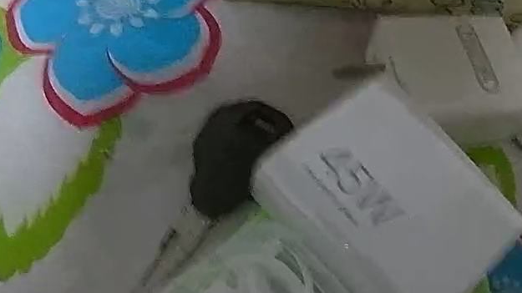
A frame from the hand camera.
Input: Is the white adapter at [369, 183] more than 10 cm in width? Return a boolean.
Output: False
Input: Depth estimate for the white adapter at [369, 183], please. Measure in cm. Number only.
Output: 12.2
